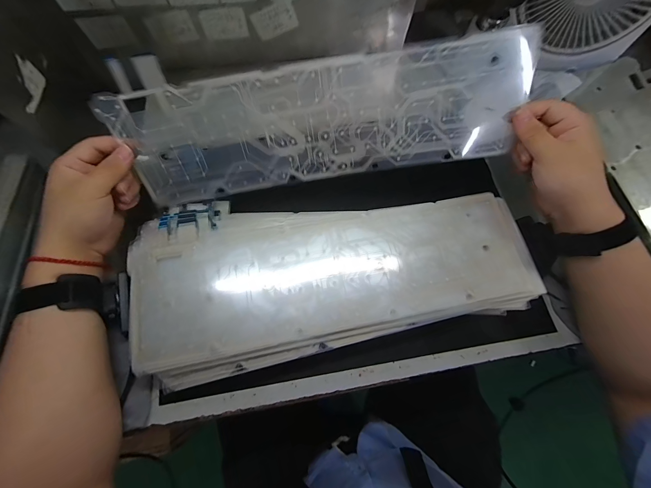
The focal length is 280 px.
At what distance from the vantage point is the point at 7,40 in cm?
29.3

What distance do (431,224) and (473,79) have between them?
0.511ft

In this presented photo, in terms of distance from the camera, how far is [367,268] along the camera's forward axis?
314mm

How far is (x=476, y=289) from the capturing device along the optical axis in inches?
12.13

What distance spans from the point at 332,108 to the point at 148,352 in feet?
1.054

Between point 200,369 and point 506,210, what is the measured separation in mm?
396

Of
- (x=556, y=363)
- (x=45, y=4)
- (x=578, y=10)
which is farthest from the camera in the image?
(x=556, y=363)

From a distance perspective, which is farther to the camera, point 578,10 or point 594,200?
point 578,10

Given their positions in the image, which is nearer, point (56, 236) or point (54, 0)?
point (56, 236)

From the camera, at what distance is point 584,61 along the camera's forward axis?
45.8 centimetres

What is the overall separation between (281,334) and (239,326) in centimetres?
4.6

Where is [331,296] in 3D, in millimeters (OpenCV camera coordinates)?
(6, 57, 303)

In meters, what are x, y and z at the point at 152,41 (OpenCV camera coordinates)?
(-0.238, -0.279, 0.385)

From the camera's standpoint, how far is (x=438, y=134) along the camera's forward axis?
322 millimetres

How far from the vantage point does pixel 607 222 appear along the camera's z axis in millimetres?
279

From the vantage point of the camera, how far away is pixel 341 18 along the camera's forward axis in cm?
40.0

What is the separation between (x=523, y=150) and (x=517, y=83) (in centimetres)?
6.9

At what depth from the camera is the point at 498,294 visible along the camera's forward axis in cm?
30.6

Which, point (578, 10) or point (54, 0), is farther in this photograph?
point (578, 10)

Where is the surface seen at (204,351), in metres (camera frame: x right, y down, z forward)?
(-0.124, 0.110, 0.287)

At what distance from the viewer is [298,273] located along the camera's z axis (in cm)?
31.1

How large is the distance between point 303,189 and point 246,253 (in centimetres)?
13.1

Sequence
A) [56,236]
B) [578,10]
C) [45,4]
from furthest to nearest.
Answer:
[578,10], [45,4], [56,236]
